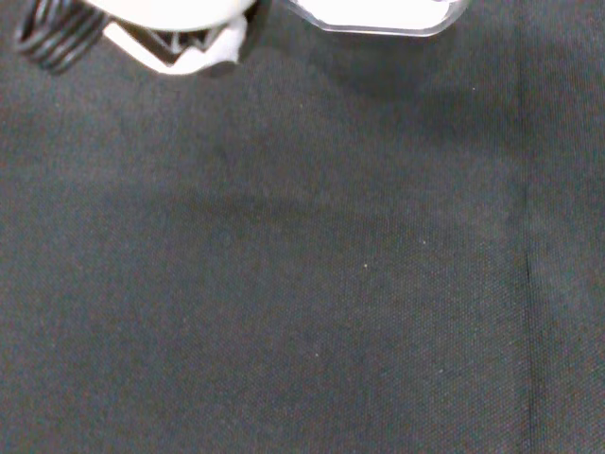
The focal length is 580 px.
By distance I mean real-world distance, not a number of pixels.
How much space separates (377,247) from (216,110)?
0.070 meters

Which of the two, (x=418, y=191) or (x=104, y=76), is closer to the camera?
(x=418, y=191)

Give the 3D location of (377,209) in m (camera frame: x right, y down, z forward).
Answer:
(0.021, -0.005, 0.168)

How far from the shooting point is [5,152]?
18.7 centimetres

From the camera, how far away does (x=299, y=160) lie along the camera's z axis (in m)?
0.178

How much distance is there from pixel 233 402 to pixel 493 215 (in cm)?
8.8

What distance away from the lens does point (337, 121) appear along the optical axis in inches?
7.18

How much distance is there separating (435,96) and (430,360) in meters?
0.084

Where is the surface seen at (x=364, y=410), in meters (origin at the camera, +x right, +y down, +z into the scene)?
(0.015, 0.046, 0.145)

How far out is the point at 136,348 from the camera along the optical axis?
15.6 cm

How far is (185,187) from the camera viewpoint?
0.578 feet

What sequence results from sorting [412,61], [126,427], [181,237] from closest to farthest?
[126,427] → [181,237] → [412,61]

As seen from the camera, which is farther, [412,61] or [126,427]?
[412,61]

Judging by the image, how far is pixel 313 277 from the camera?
0.161 metres

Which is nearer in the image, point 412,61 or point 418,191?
point 418,191

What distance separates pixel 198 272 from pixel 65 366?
0.042 m

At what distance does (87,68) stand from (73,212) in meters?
0.055

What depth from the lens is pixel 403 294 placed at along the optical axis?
0.515 feet

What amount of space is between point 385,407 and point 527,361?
3.8 centimetres

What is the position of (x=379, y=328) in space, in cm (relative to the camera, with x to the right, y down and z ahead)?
(2.0, 2.7, 15.4)

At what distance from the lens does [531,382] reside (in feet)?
0.477

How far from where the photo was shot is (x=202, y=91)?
19.1 cm

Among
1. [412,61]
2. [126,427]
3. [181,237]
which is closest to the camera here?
[126,427]
